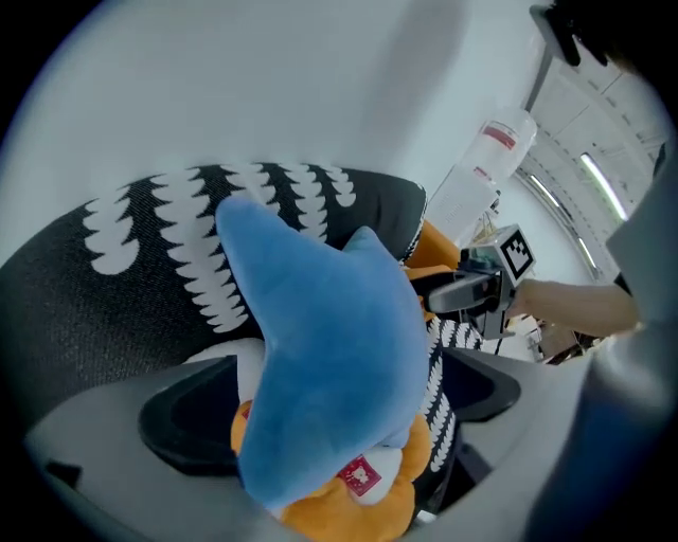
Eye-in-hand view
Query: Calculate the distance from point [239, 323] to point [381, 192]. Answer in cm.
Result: 33 centimetres
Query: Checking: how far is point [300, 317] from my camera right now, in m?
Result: 0.10 metres
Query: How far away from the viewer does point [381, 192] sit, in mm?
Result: 297 millimetres
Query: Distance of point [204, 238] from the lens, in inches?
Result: 4 inches
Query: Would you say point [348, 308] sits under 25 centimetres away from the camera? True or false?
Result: true
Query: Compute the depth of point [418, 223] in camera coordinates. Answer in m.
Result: 0.54 metres
